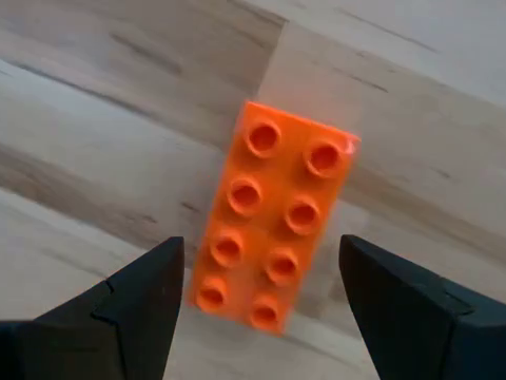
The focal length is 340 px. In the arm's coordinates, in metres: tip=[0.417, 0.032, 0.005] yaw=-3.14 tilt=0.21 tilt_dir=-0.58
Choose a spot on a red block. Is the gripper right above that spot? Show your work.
Red block: pixel (274, 215)
Spot straight below the gripper: (266, 249)
Error right in the image ≈ 0.003 m
Error up in the image ≈ 0.013 m
Image right, in the arm's axes = (cos(yaw), sin(yaw)) = (cos(-3.14), sin(-3.14)) = (-1.000, -0.002)
Image up, in the arm's axes = (-sin(yaw), cos(yaw)) = (0.002, -1.000)
Move = error right · image right + error up · image up = 0.003 · (-1.000, -0.002) + 0.013 · (0.002, -1.000) = (-0.003, -0.013) m
Target = tip + move = (0.417, 0.032) + (-0.003, -0.013) = (0.414, 0.019) m
Length of the move = √((-0.003)² + (-0.013)²) = 0.013 m
Lined up (within 0.02 m)? 0.013 < 0.02, so yes
